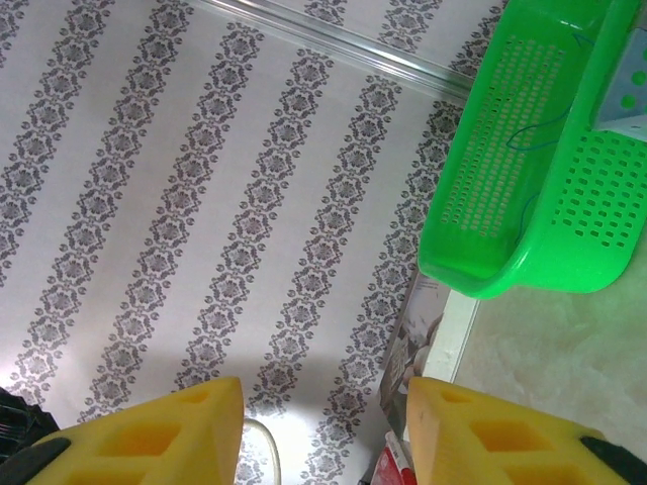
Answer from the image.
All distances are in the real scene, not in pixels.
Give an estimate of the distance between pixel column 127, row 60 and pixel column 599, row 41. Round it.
73 cm
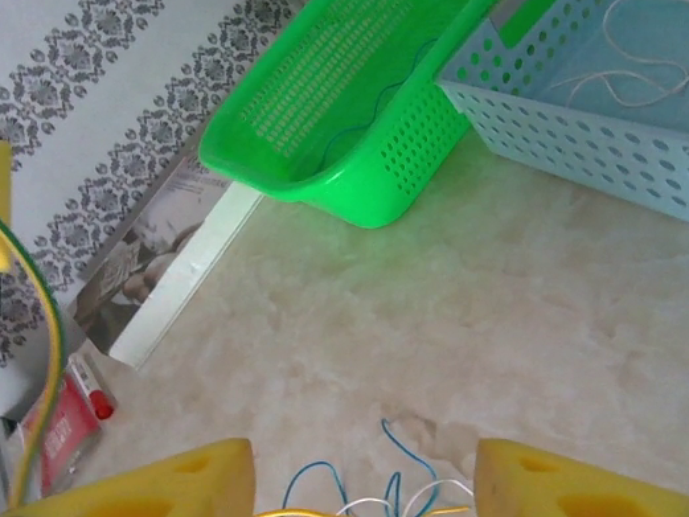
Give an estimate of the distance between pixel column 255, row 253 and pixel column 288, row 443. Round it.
22 cm
